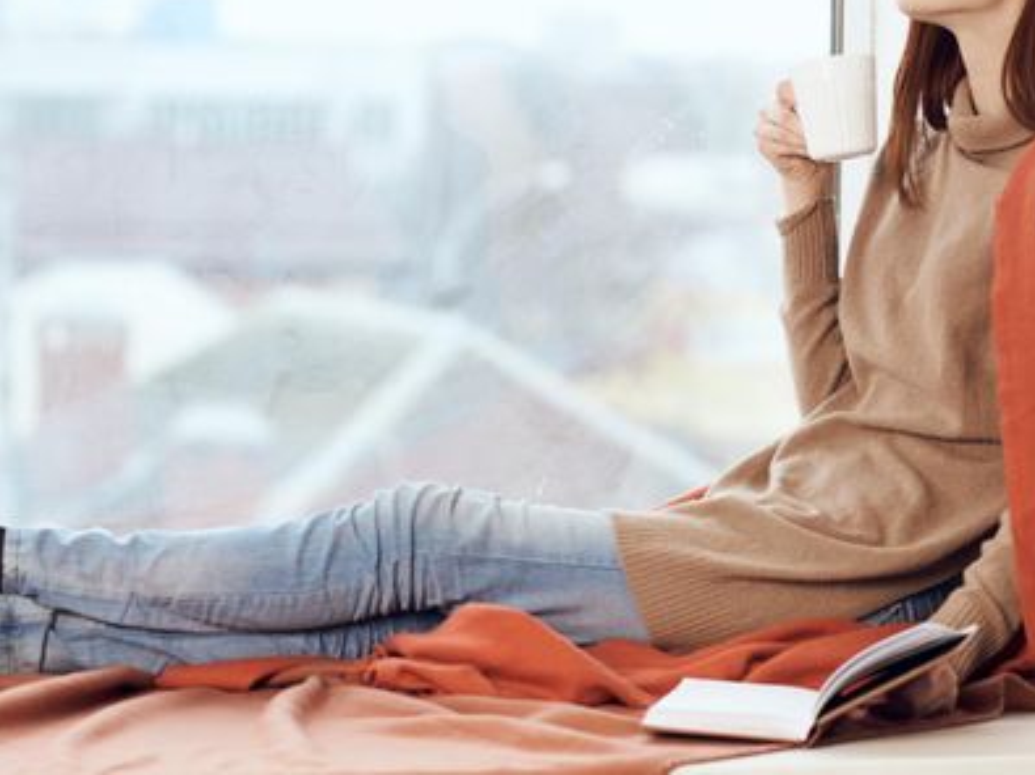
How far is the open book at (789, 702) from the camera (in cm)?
291.1
